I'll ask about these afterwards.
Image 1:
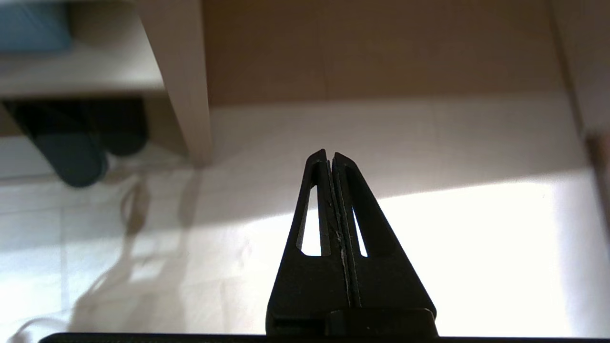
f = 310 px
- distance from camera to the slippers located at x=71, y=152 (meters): 0.550
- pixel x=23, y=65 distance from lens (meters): 0.254
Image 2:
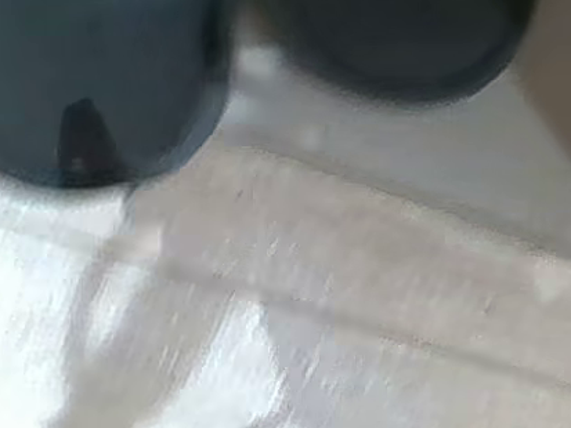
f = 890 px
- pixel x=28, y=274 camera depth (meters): 0.307
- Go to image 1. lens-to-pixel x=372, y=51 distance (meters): 0.861
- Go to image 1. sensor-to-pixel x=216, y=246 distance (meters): 0.673
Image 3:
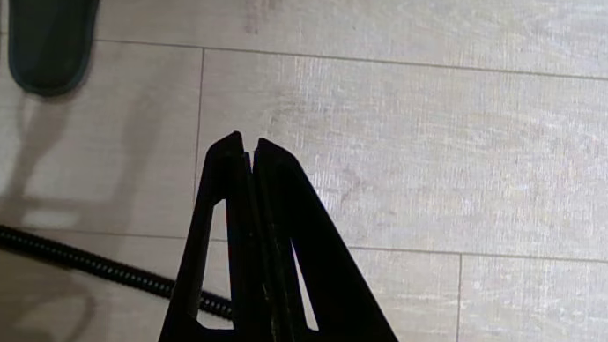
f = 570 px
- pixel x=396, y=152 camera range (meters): 0.618
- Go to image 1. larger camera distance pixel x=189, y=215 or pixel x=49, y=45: pixel x=189, y=215
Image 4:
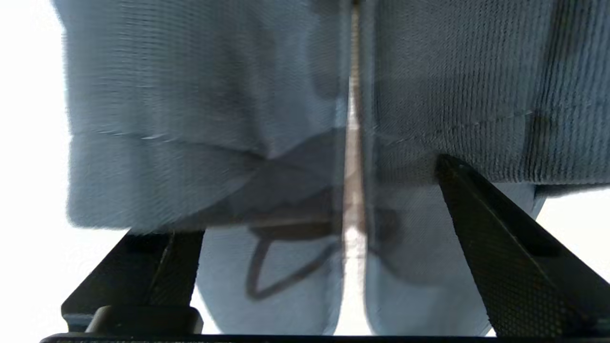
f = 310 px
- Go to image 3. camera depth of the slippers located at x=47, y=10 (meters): 0.535
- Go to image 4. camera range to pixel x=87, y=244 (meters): 0.152
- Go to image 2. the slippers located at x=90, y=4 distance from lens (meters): 0.214
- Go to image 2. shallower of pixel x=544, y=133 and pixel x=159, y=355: pixel x=544, y=133
